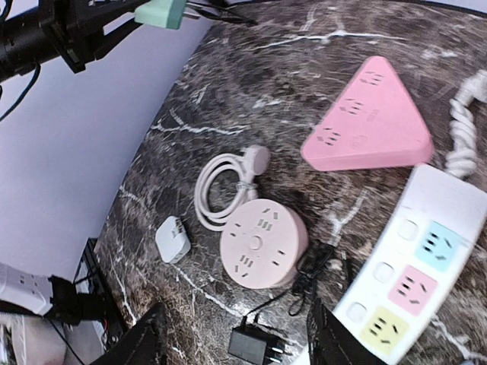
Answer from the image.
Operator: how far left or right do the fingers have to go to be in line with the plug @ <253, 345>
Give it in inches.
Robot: Right: 0.7 inches.
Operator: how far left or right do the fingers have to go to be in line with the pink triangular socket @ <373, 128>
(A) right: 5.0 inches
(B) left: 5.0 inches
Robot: (A)
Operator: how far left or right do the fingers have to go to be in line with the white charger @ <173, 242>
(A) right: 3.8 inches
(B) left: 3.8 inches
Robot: (B)
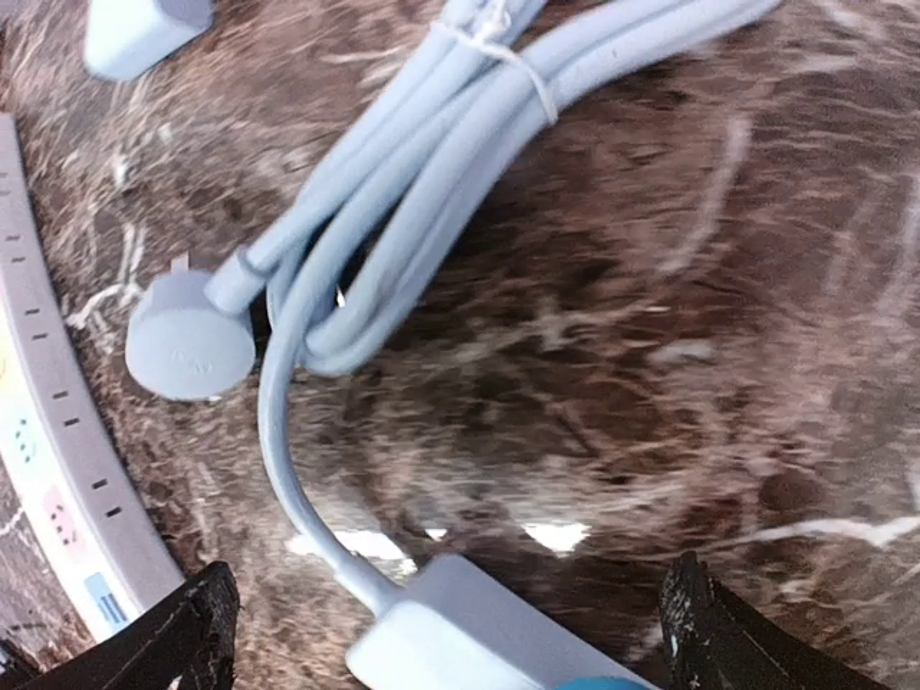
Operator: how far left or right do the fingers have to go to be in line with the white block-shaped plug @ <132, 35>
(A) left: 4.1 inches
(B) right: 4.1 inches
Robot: (A)
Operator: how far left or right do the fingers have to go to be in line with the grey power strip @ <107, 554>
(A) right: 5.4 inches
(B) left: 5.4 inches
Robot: (B)
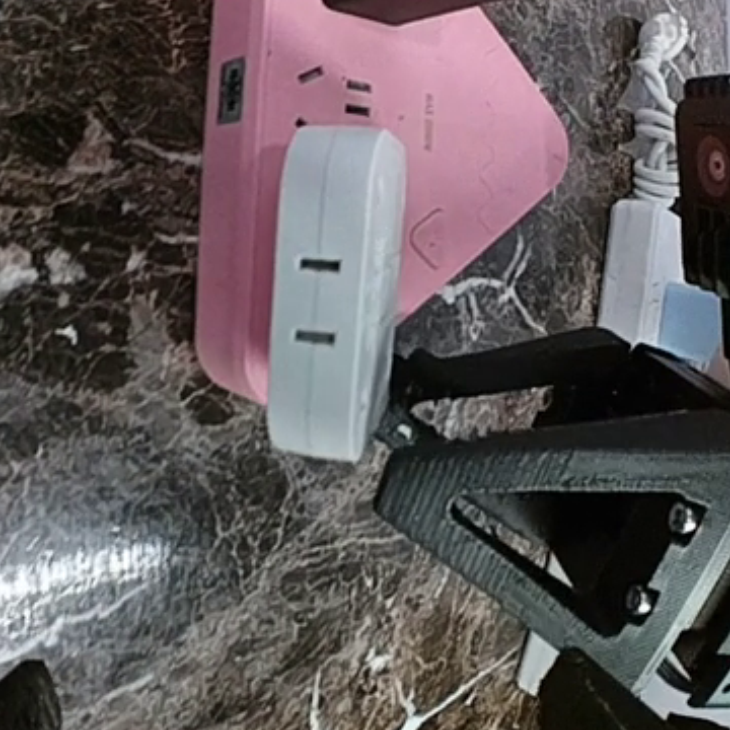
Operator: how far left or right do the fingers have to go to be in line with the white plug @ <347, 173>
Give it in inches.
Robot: Right: 0.3 inches.
